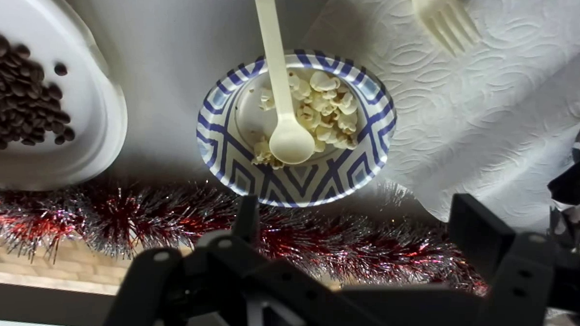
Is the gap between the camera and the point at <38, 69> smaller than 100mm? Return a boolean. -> false
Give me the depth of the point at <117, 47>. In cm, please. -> 25.0cm or so.
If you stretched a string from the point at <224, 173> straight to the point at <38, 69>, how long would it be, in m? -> It comes to 0.151m.
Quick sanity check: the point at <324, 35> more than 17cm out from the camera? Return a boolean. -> true
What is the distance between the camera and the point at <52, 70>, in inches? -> About 10.2in.
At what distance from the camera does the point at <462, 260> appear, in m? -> Its depth is about 0.398m.
